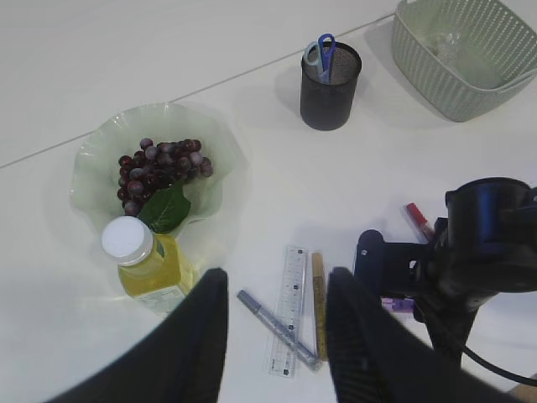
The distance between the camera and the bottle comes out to 37.9 cm.
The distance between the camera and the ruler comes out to 51.8 cm.
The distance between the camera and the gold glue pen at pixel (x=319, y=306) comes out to 51.4 cm.
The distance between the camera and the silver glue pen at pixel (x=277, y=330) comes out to 50.1 cm.
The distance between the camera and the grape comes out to 53.7 cm.
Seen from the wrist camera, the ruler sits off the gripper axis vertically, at 25.1 cm down.
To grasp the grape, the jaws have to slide left.
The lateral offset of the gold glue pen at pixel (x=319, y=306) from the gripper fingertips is 5.8 cm right.
